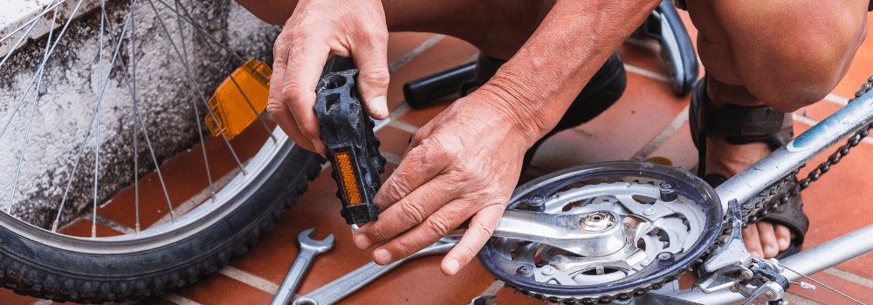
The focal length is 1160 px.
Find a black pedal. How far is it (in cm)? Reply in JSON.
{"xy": [349, 145], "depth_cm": 85.2}
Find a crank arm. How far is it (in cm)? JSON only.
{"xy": [564, 230], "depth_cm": 92.3}
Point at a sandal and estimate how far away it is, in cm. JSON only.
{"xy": [745, 134], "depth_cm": 112.4}
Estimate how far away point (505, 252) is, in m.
0.96
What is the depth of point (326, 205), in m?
1.25
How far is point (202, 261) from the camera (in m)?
1.11
